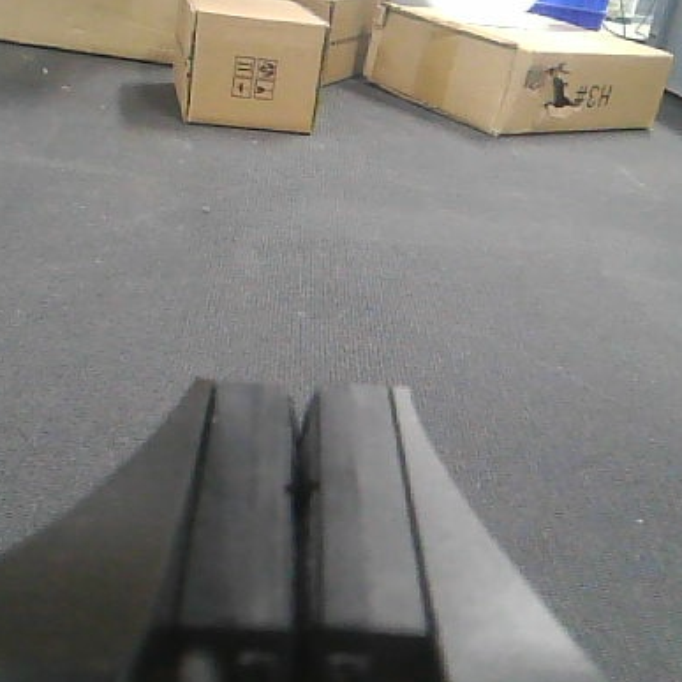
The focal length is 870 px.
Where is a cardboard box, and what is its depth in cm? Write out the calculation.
Pixel: (541, 74)
Endpoints: (367, 62), (662, 87)
Size in the image = sqrt((662 - 367)**2 + (87 - 62)**2) = 296 px
Physical size ~ 32.5 cm
Depth = focal length * physical size / size in the image = 870 * 32.5 / 296 = 95.5 cm
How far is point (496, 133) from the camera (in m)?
0.87
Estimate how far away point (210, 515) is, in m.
0.09
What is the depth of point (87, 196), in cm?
56.7
